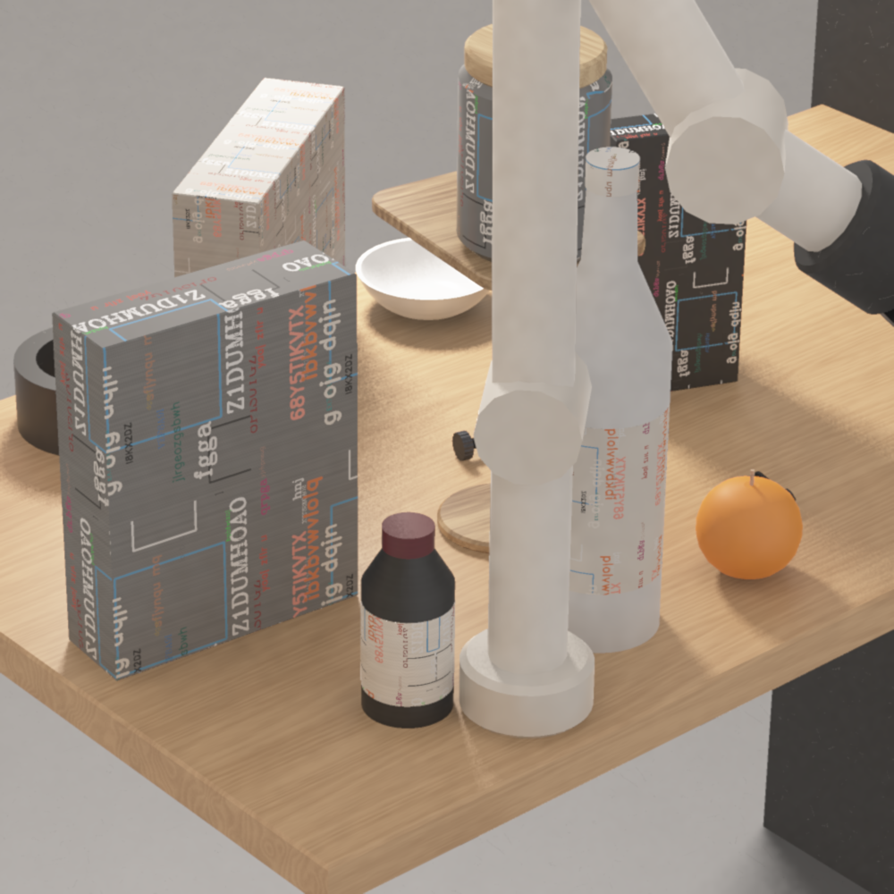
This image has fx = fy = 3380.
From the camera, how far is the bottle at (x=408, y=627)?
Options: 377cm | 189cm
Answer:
189cm
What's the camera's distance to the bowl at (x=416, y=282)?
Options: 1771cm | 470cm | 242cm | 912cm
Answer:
242cm
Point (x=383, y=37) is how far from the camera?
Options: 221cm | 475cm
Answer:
475cm
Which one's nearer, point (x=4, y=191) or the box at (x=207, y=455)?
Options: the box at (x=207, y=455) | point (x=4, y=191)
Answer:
the box at (x=207, y=455)
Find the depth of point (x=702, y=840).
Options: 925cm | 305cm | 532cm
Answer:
305cm
